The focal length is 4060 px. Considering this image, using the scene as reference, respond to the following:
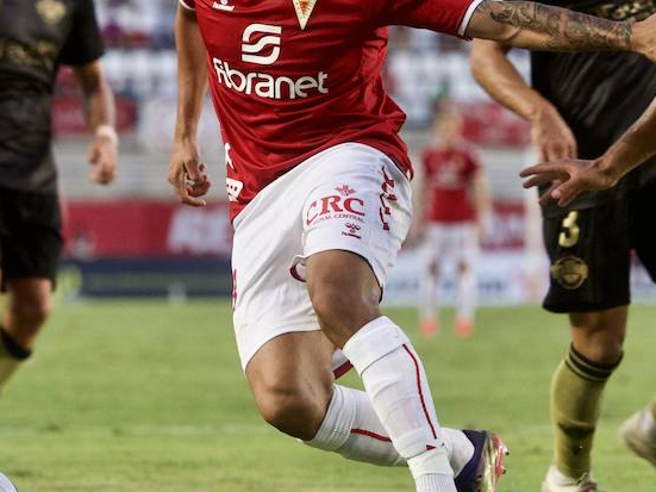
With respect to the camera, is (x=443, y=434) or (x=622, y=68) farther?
(x=622, y=68)

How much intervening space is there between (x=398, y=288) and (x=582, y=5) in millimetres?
43861

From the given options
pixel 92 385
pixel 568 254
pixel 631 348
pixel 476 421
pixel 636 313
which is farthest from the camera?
pixel 636 313

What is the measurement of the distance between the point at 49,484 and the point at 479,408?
8.71 metres

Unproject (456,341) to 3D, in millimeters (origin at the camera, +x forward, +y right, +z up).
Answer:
(41405, 1311, -971)

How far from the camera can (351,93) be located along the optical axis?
12864 mm

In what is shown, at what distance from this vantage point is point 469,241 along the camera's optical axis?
4709 centimetres

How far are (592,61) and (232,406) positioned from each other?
11.0 m

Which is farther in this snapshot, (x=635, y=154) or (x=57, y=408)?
(x=57, y=408)

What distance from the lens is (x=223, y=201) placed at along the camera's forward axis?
6051cm

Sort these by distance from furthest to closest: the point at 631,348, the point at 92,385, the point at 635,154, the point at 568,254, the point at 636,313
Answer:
the point at 636,313
the point at 631,348
the point at 92,385
the point at 568,254
the point at 635,154

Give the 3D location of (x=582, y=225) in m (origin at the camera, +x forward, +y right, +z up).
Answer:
(15.17, 0.95, 0.08)

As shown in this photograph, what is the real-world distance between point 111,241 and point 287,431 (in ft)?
152

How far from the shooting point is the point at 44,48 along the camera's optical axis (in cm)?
1962

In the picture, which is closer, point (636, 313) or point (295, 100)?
point (295, 100)

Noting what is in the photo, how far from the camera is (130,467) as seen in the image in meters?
19.1

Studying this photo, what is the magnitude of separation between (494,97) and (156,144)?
4456cm

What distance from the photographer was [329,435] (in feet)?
41.2

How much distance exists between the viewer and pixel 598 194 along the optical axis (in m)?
15.1

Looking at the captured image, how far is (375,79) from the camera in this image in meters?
13.1

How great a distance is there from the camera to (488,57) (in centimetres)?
1473

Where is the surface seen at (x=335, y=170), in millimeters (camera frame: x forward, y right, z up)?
(12468, 22, 230)

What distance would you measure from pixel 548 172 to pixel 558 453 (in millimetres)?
3409
